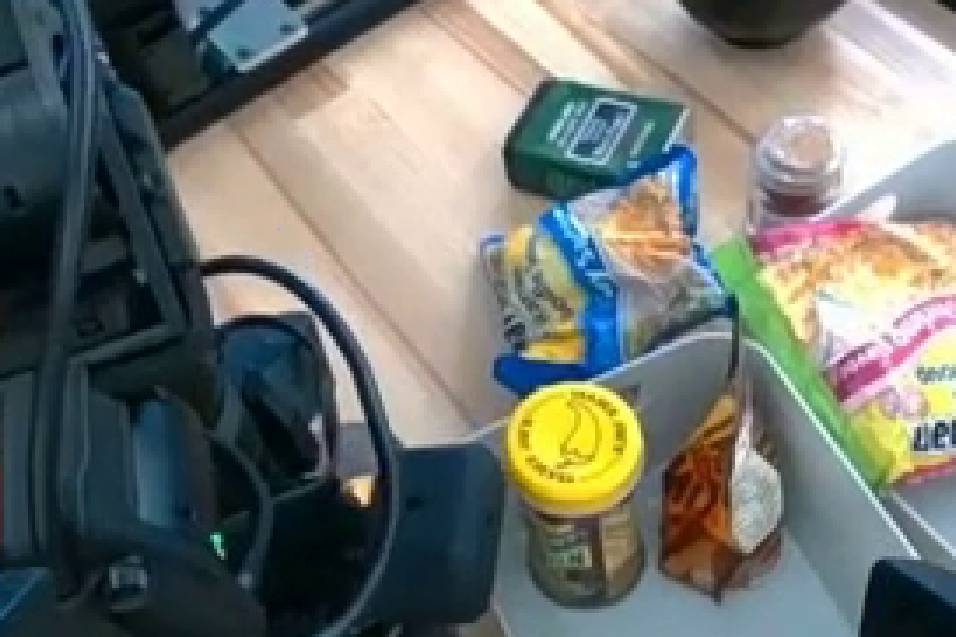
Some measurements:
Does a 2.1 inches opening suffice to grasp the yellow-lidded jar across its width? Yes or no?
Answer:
Yes
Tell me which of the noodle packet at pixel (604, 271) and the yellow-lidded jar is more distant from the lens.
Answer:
The noodle packet
